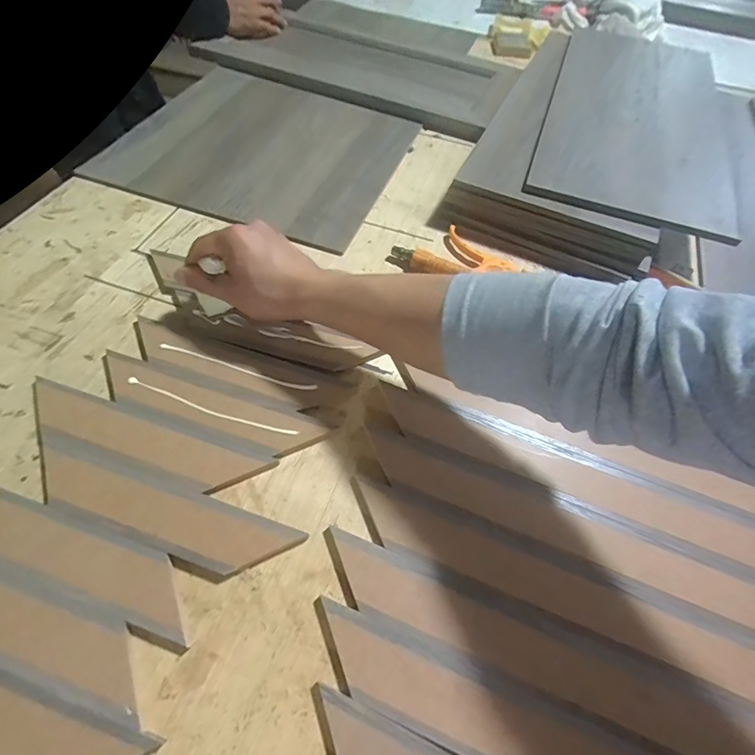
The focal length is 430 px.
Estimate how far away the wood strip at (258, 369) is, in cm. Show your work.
Opposite edges: (135, 333), (350, 397)
Real span: about 20.2 cm
Span in pixels = sqrt((350 - 135)^2 + (397 - 333)^2) = 224 px
Distance from the camera = focal length * real span / span in pixels = 430 * 20.2 / 224 = 38.8 cm
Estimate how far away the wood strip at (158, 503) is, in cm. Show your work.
Opposite edges: (41, 428), (307, 539)
Real span: about 21.5 cm
Span in pixels = sqrt((307 - 41)^2 + (539 - 428)^2) = 288 px
Distance from the camera = focal length * real span / span in pixels = 430 * 21.5 / 288 = 32.1 cm
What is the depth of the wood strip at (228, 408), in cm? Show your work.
Opposite edges: (104, 368), (319, 442)
Real span: about 19.5 cm
Span in pixels = sqrt((319 - 104)^2 + (442 - 368)^2) = 227 px
Distance from the camera = focal length * real span / span in pixels = 430 * 19.5 / 227 = 36.9 cm
